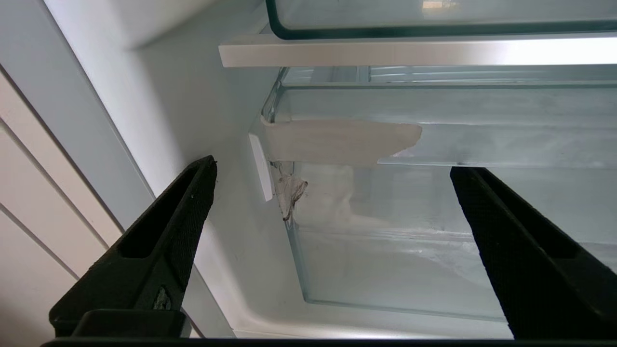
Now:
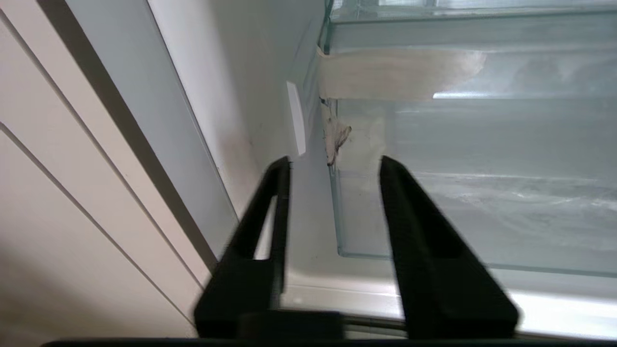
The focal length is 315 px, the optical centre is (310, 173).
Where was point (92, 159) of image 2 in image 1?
[53, 206]
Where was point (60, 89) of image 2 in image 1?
[18, 142]
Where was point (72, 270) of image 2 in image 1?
[35, 311]
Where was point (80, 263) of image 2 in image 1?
[44, 304]
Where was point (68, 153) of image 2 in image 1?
[27, 200]
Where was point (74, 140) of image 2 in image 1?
[34, 188]
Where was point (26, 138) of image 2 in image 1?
out of view
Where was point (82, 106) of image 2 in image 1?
[41, 158]
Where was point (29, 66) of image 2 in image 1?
out of view
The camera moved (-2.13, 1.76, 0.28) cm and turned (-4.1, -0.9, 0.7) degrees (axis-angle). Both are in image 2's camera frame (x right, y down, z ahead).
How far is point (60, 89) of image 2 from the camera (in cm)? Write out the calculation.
Match in image 1: (18, 142)
Lens distortion: small
Without the rotation = (18, 142) rotated by (4.1, 0.9, -0.7) degrees = (24, 123)
Parallax in x = 24 - 60 = -36 px
Pixels from centre = 24 - 310 = -286 px
Depth = (focal length × move right - pixels from centre × move ahead) / parallax = (315 × (-2.13) - (-286) × 0.28) / (-36) = (-670.95 - (-80.08)) / (-36) = -590.87 / (-36) = 16.4 cm
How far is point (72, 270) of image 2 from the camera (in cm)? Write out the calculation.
Match in image 1: (35, 311)
Lens distortion: small
Without the rotation = (35, 311) rotated by (4.1, 0.9, -0.7) degrees = (53, 286)
Parallax in x = 53 - 72 = -19 px
Pixels from centre = 53 - 310 = -257 px
Depth = (focal length × move right - pixels from centre × move ahead) / parallax = (315 × (-2.13) - (-257) × 0.28) / (-19) = (-670.95 - (-71.96)) / (-19) = -598.99 / (-19) = 31.5 cm
